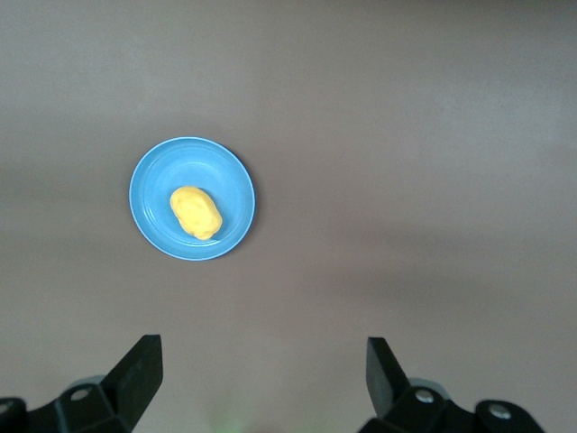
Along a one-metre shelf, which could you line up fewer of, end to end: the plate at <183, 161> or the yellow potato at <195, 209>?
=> the plate
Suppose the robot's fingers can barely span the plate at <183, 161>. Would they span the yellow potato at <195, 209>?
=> yes
